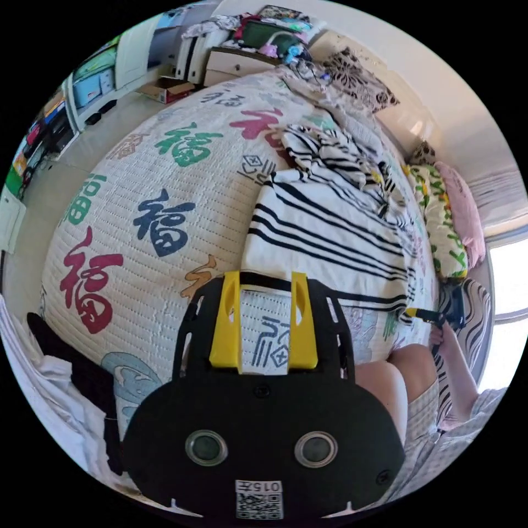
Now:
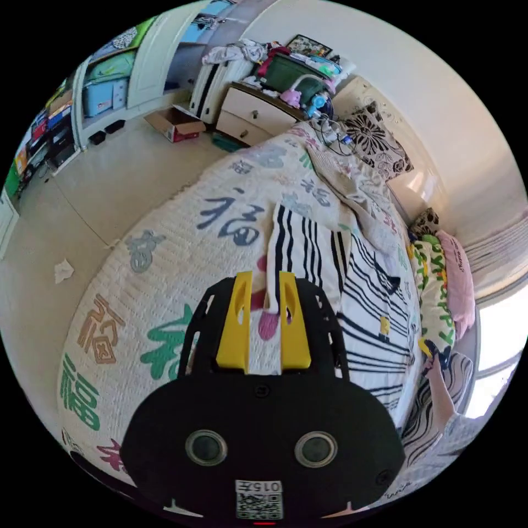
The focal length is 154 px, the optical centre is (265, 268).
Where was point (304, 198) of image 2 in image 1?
[278, 97]
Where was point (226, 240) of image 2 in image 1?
[218, 105]
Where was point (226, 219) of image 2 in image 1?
[218, 100]
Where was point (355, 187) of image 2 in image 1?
[326, 96]
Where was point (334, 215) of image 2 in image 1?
[306, 109]
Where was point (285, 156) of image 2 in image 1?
[262, 81]
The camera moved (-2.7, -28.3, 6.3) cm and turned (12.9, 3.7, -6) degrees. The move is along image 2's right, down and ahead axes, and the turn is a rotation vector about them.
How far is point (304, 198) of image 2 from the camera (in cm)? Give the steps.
In image 1: (278, 97)
Lens distortion: too large to triangulate
Estimated depth ≈ 35.6 cm
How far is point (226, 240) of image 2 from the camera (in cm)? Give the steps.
In image 1: (218, 105)
Lens distortion: too large to triangulate
Estimated depth ≈ 23.0 cm
